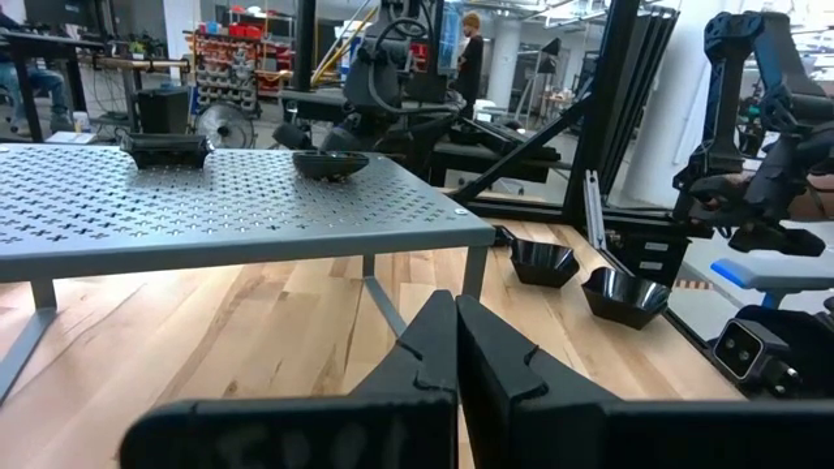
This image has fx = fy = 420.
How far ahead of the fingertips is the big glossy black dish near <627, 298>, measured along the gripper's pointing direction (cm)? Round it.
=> 34 centimetres
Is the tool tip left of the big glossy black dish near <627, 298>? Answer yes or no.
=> yes
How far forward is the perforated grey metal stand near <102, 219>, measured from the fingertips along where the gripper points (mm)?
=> 114 millimetres
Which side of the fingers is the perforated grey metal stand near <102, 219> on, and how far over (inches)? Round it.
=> left 7 inches
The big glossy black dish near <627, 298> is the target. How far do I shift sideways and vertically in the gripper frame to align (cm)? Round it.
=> right 23 centimetres; down 18 centimetres
